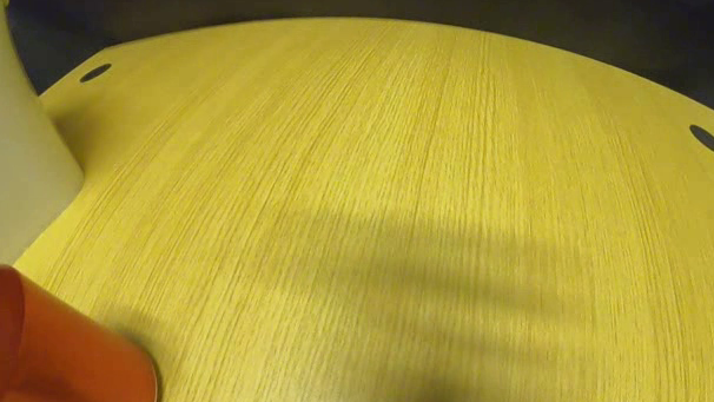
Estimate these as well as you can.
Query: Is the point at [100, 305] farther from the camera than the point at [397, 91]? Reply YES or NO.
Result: NO
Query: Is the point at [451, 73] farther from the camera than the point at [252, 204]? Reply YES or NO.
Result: YES
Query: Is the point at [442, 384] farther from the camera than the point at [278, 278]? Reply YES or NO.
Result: NO
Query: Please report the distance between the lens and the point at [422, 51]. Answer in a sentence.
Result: I'd say 36.9 cm.
